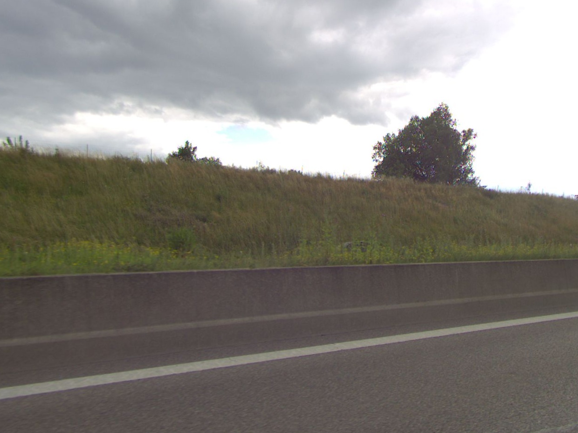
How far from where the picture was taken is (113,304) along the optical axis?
5298mm

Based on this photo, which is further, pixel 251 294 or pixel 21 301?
pixel 251 294

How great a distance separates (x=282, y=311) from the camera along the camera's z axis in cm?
618

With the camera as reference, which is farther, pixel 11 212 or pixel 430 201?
pixel 430 201

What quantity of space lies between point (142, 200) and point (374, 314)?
1307 inches

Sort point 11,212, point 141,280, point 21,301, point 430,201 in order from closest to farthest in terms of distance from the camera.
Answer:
point 21,301 < point 141,280 < point 11,212 < point 430,201

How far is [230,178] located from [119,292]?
40015 millimetres

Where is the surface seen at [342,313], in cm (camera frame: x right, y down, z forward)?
(78, 135, 660)

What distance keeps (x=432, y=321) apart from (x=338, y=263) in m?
1.77

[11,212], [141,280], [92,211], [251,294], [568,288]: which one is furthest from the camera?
[92,211]

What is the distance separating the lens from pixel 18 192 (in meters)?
34.2

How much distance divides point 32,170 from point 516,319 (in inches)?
1461

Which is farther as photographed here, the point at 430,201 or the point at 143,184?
the point at 430,201

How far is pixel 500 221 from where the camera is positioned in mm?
54381

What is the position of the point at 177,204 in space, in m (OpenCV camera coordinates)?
(-9.16, -0.97, 38.43)

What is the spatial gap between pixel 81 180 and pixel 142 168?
573 centimetres

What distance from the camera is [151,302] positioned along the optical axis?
17.9 feet

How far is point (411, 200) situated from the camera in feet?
171

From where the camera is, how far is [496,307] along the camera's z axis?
8089mm

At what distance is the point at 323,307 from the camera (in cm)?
650

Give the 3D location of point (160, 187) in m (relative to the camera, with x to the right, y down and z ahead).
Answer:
(-11.00, -2.34, 40.04)

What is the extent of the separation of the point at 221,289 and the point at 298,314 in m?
1.13

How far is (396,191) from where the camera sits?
174 feet
